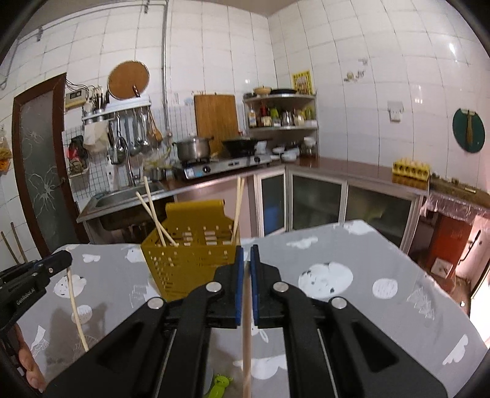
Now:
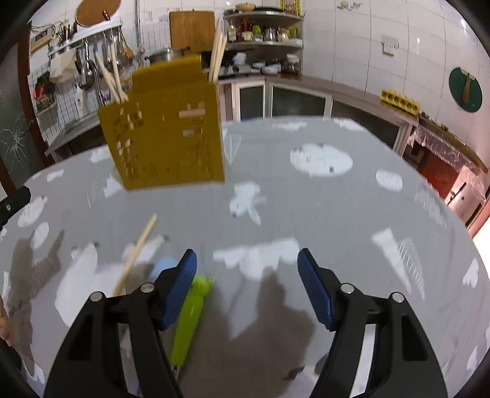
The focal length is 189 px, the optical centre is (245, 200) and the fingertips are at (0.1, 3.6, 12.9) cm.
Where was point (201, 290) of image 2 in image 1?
[223, 383]
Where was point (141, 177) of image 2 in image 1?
[177, 297]
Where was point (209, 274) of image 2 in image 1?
[229, 374]
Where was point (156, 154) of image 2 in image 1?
[190, 285]
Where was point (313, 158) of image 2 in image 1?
[317, 281]
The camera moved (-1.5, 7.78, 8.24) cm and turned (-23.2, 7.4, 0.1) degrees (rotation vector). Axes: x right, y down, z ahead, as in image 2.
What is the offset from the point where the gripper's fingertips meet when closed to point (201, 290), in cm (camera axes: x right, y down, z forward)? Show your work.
Match in image 1: (223, 383)
Lens distortion: too large to triangulate
Estimated depth ≈ 13.5 cm
Right of the camera ≈ -3.5 cm
Down from the camera ≈ 7.1 cm
Offset = (right, down, depth) - fingertips = (-3.5, 7.1, 13.5) - (0.1, 3.6, 12.9) = (-3.6, 3.5, 0.6) cm
Between the fingers? no
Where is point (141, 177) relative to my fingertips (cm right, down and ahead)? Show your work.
Match in image 1: (177, 297)
Lens distortion: too large to triangulate
Estimated depth ≈ 23.0 cm
Right of the camera ≈ -14.4 cm
Down from the camera ≈ -3.2 cm
Offset = (right, down, depth) - fingertips = (-14.4, -3.2, 23.0) - (0.1, 3.6, 12.9) = (-14.5, -6.8, 10.1) cm
Between the fingers? no
